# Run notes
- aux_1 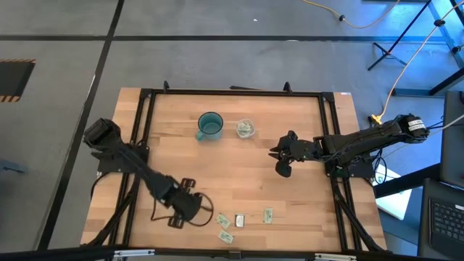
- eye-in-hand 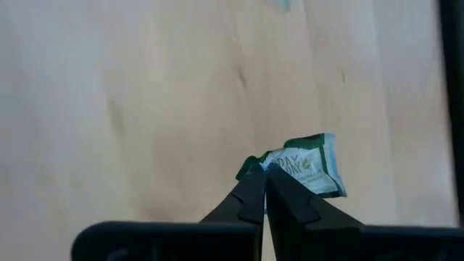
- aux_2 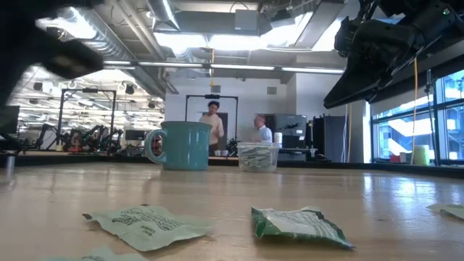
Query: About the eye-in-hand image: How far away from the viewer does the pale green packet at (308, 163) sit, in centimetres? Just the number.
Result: 9.9
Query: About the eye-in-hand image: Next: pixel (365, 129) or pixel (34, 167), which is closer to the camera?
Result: pixel (34, 167)
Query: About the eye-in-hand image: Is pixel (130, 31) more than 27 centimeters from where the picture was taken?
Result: No
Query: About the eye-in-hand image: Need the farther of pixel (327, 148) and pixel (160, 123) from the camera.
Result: pixel (160, 123)
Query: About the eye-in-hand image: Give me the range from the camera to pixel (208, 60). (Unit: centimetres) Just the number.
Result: 15.3
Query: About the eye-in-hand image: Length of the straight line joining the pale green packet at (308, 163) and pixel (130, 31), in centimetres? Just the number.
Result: 12.9
